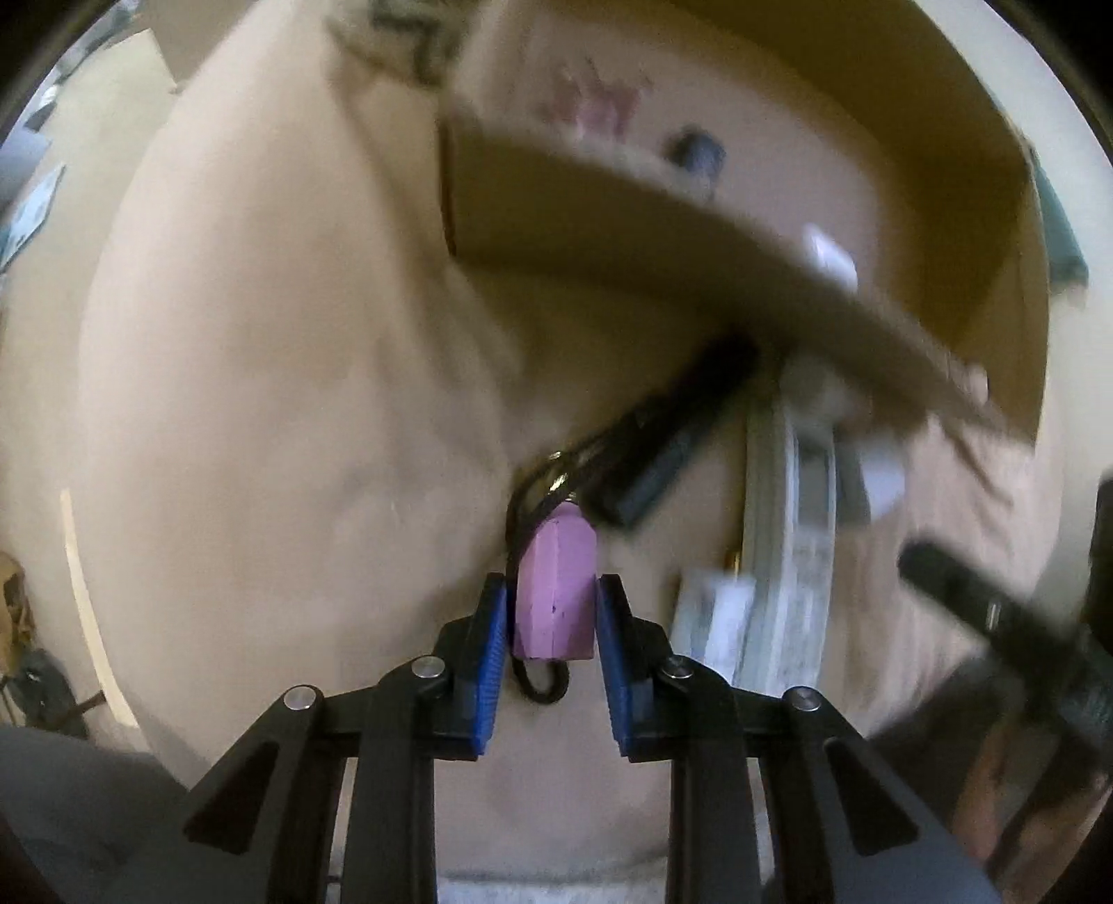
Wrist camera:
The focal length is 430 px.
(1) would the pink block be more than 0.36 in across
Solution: Yes
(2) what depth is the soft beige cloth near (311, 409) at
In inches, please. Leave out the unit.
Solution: 5.0
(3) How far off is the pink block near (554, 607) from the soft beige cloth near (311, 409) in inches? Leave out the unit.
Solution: 4.0
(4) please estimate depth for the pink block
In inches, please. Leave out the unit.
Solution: 4.2
